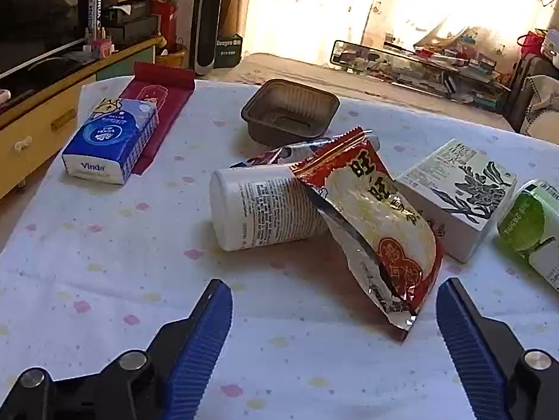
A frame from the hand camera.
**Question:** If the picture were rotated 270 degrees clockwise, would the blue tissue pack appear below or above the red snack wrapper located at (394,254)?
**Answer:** Below.

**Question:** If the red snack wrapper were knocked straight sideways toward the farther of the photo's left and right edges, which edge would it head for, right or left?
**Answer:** Left.

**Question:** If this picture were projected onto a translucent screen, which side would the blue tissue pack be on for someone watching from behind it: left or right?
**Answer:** Right.

